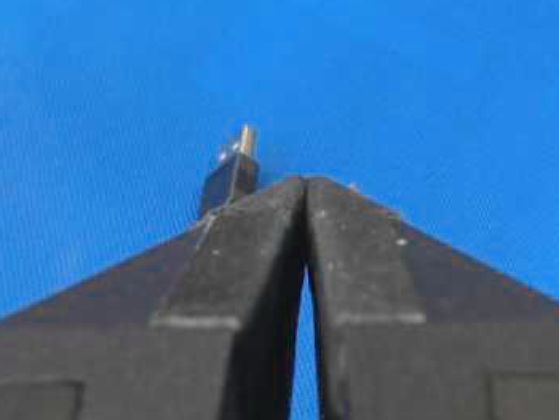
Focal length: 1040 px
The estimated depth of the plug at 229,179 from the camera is 10.7 inches.
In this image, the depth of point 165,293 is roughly 3.7 inches.
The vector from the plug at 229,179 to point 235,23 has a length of 3.0 inches.
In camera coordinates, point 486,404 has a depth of 2.9 inches.
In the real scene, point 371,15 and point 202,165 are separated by 3.5 inches, point to point.
